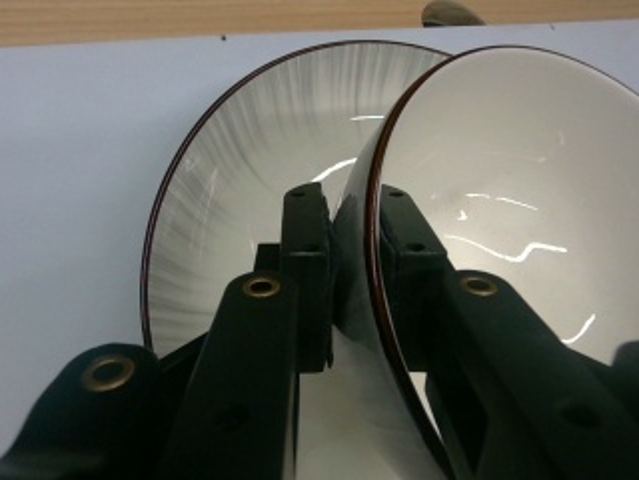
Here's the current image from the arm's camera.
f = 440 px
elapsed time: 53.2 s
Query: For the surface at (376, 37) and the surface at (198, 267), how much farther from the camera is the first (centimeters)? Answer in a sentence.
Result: With the surface at (198, 267) set to zero depth, the surface at (376, 37) sits at 8.4 centimeters.
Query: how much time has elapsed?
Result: 53.2 seconds
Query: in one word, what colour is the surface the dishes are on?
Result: white
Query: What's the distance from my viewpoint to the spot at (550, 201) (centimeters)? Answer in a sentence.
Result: The spot at (550, 201) appears at a camera distance of 13.3 centimeters.
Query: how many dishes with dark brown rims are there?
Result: two dishes
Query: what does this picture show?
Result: a black gripper is holding the rim of a pale bowl with a brown edge, with another brown-rimmed dish beneath it on a white surface.
